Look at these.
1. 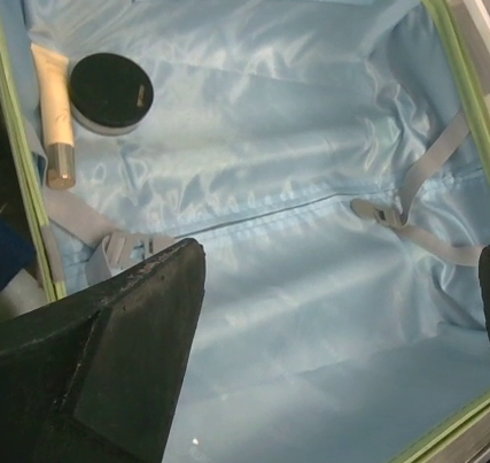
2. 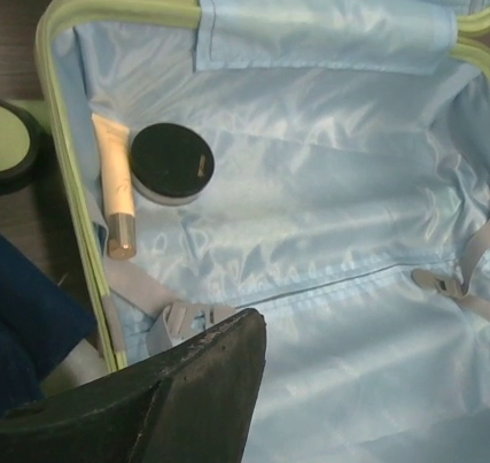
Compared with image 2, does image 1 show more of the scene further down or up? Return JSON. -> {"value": "down"}
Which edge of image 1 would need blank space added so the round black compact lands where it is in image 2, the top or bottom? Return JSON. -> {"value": "top"}
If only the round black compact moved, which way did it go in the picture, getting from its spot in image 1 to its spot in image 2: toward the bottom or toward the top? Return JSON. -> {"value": "toward the bottom"}
